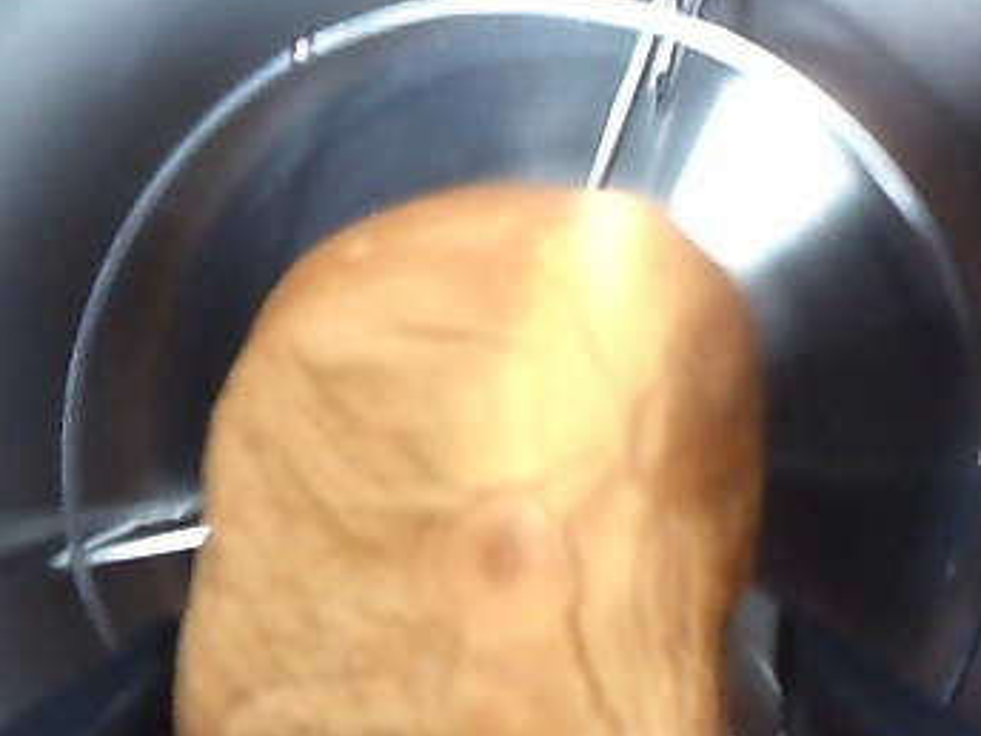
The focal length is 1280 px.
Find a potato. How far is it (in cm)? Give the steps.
Pixel: (483, 452)
Opposite edges: (191, 599), (720, 636)
Apparent size = sqrt((720 - 191)**2 + (636 - 599)**2) = 530 px
Actual size ~ 4.2 cm
Depth = focal length * actual size / apparent size = 1280 * 4.2 / 530 = 10.1 cm
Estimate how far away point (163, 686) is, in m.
0.11
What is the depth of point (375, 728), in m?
0.10
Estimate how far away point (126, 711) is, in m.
0.10
